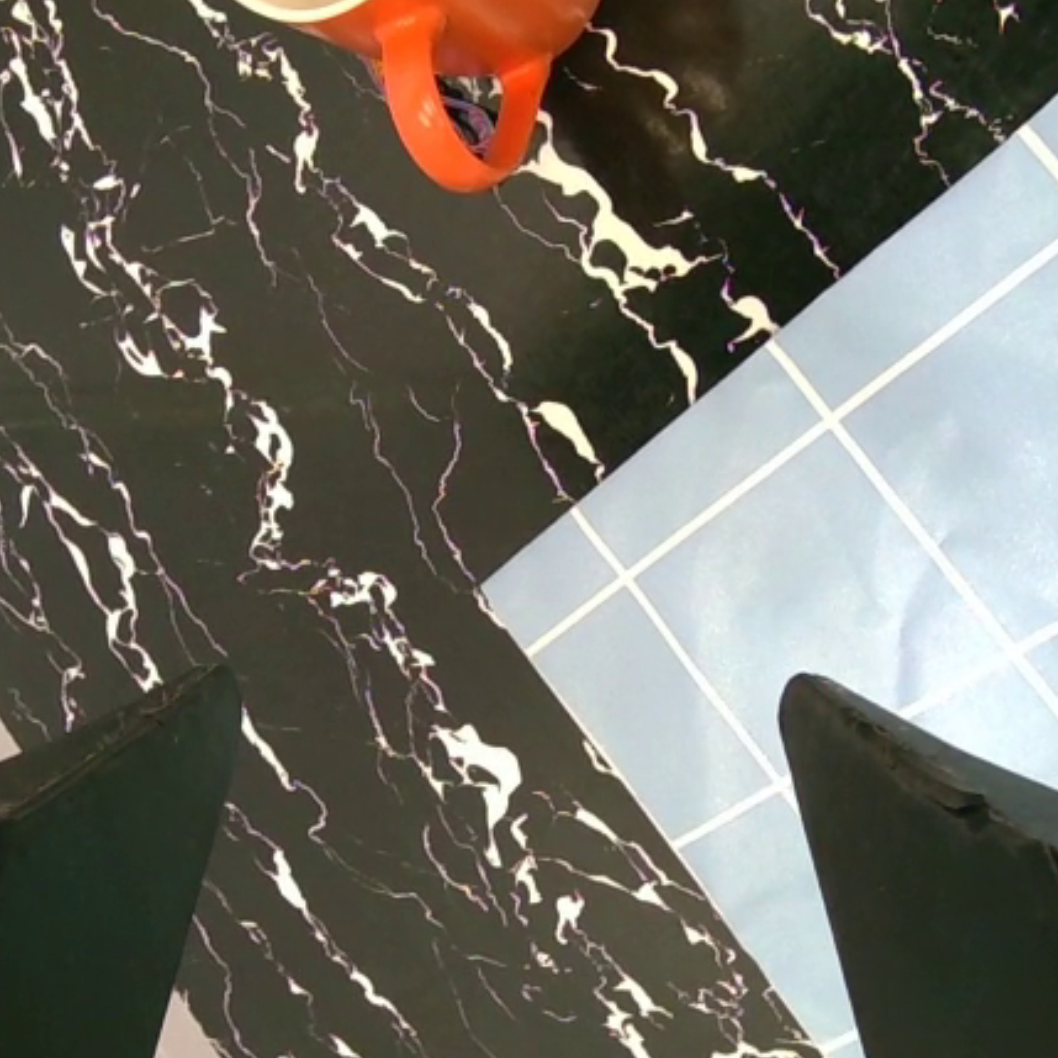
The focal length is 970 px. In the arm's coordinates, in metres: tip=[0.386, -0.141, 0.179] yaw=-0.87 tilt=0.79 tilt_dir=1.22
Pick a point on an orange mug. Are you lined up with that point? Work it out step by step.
Orange mug: pixel (455, 23)
Spot straight below the gripper: (756, 545)
Gap right in the image: about -0.062 m
Gap up in the image: about 0.132 m
Image right, in the arm's axes = (cos(yaw), sin(yaw)) = (cos(-0.87), sin(-0.87)) = (0.645, -0.764)
Image up, in the arm's axes = (-sin(yaw), cos(yaw)) = (0.764, 0.645)
Move = gap right * image right + gap up * image up = -0.062 * (0.645, -0.764) + 0.132 * (0.764, 0.645) = (0.061, 0.133) m
Target = tip + move = (0.386, -0.141) + (0.061, 0.133) = (0.447, -0.008) m
Distance to move = sqrt(0.061^2 + 0.133^2) = 0.146 m
Lined up (within 0.02 m)? 0.146 >= 0.02, so no
